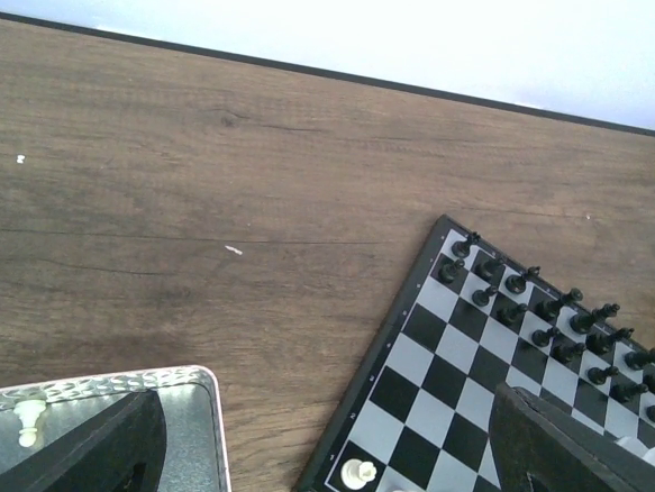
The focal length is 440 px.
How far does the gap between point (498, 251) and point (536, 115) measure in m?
0.319

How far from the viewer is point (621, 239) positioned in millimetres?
526

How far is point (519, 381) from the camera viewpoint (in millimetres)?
361

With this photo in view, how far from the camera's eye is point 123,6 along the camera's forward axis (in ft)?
1.483

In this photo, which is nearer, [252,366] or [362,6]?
[252,366]

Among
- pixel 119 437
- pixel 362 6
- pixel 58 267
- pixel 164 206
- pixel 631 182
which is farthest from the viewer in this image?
pixel 631 182

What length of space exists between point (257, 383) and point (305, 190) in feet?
0.611

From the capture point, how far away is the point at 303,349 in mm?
338

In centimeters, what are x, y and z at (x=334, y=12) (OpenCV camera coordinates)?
(0.7, -25.6, 48.6)

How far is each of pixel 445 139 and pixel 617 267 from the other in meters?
0.244

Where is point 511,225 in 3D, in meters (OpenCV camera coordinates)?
(0.201, -0.023, 0.480)

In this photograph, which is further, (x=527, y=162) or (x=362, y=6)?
(x=527, y=162)

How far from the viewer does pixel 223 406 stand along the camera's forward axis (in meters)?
0.300

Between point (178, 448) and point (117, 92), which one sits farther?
point (117, 92)

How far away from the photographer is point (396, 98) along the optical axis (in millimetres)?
533

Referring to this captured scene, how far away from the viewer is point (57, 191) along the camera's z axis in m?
0.343

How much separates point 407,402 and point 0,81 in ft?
1.419

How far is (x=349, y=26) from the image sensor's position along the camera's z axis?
50.2cm

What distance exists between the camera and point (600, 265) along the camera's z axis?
49.0 cm

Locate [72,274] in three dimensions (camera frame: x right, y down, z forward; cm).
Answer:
(-18.4, 2.1, 31.4)

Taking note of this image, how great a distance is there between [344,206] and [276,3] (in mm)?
235

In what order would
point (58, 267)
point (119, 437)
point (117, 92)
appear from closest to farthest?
1. point (119, 437)
2. point (58, 267)
3. point (117, 92)

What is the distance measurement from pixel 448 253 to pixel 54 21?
18.23 inches
